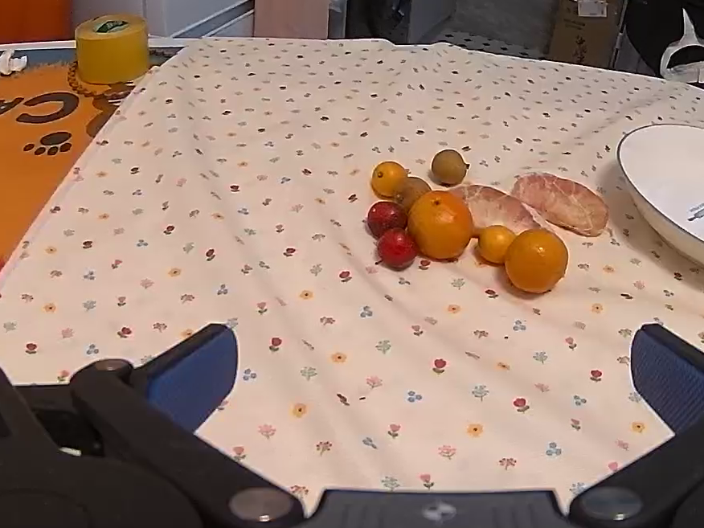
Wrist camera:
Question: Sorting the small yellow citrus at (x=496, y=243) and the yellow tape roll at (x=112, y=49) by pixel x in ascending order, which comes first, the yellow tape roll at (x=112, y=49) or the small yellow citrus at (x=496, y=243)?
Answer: the yellow tape roll

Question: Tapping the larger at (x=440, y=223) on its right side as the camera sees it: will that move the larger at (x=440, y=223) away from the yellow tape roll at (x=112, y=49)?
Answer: no

